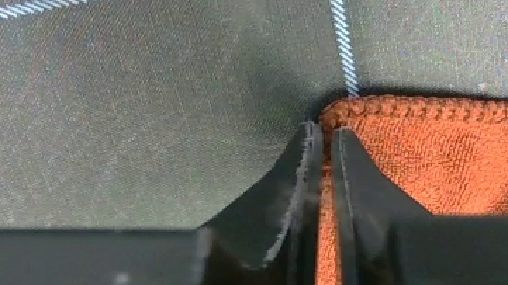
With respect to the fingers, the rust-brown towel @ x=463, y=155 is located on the right.
